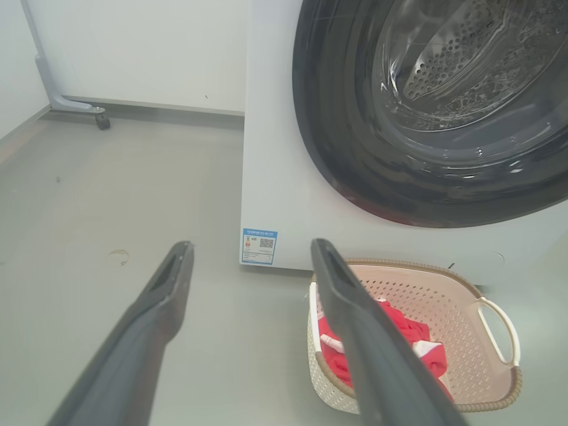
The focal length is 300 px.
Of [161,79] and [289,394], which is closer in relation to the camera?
[289,394]

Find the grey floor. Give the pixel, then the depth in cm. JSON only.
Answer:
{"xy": [23, 267], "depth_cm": 59.7}

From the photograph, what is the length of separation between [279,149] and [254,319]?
34.3cm

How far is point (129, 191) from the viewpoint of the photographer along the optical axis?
0.833m

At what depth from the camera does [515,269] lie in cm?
64.6

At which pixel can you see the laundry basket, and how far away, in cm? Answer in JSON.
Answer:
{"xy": [465, 298], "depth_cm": 53.2}

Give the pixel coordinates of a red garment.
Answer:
(405,326)

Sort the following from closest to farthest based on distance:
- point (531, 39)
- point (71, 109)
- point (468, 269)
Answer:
1. point (531, 39)
2. point (468, 269)
3. point (71, 109)

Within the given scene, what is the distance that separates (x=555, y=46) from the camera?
14.55 inches

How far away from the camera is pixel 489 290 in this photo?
0.728 m

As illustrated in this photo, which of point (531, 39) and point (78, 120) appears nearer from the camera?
point (531, 39)

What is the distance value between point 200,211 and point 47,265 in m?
0.378

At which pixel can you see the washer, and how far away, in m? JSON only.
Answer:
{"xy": [282, 177], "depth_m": 0.485}

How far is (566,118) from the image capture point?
0.370 metres

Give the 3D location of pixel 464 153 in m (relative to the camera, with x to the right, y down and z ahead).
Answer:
(0.264, -0.086, 0.458)

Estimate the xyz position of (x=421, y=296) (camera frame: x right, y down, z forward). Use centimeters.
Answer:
(26.4, 16.0, 58.3)

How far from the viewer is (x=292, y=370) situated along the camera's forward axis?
522 mm

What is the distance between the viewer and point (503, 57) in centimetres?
39.5

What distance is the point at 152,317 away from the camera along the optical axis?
0.070 meters

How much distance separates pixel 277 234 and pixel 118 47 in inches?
34.33

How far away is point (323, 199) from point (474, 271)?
39.3cm
